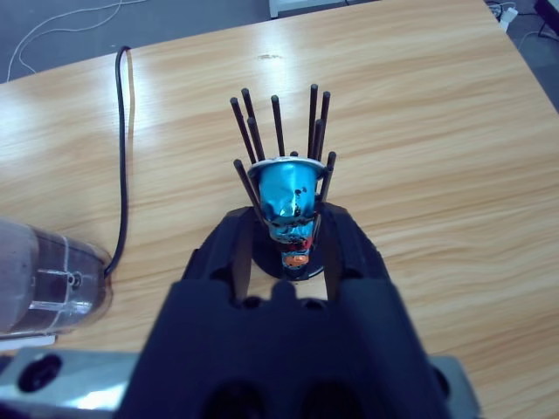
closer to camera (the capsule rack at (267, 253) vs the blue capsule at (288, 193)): blue capsule
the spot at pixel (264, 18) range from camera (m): 1.446
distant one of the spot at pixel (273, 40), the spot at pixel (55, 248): spot at pixel (273, 40)
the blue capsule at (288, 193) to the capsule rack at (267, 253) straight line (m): 0.197
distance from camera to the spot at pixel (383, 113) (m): 0.355
